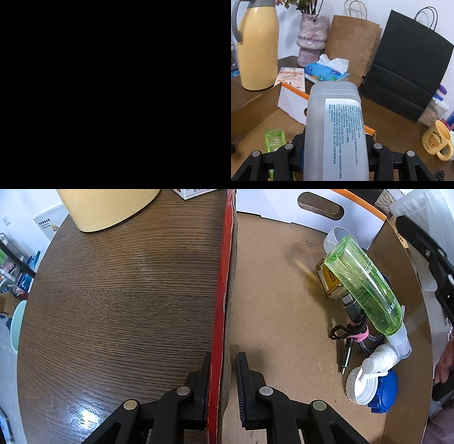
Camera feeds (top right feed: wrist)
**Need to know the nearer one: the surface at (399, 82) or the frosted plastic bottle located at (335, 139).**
frosted plastic bottle located at (335, 139)

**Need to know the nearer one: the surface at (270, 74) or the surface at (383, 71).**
surface at (270, 74)

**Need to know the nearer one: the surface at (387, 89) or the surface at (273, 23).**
surface at (273, 23)

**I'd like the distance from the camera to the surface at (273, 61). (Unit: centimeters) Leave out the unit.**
28.7

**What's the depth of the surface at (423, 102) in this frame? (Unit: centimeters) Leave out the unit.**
32.8

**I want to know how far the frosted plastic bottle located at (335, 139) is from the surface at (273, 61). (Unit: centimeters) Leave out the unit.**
32.1

